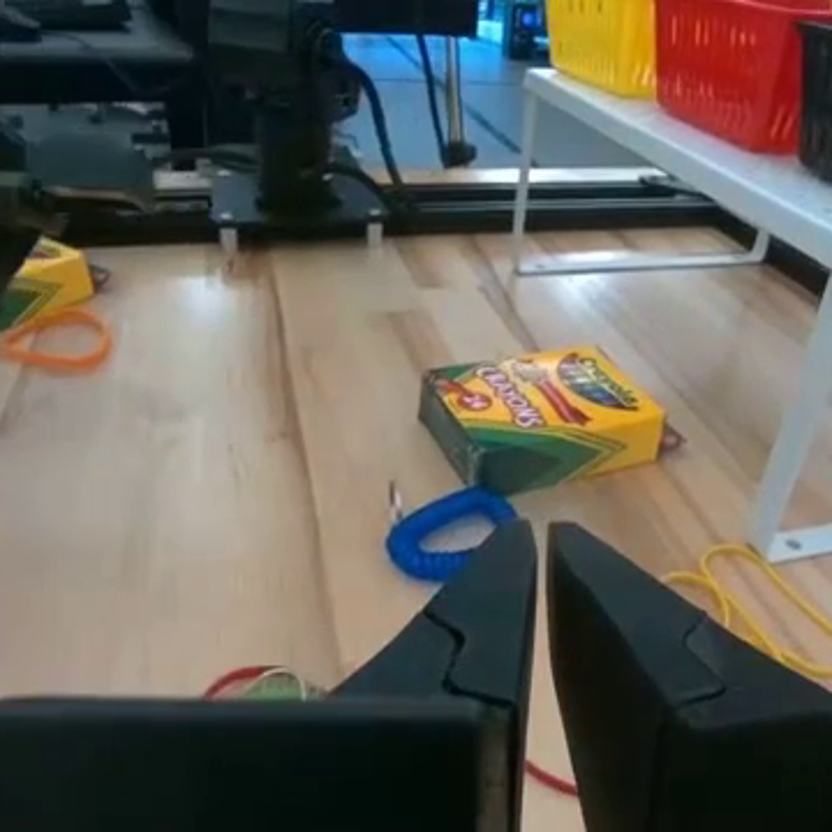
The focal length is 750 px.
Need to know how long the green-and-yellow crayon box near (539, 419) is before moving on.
106 millimeters

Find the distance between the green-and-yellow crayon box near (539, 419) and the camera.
339 millimeters

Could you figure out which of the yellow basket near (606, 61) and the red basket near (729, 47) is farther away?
The yellow basket

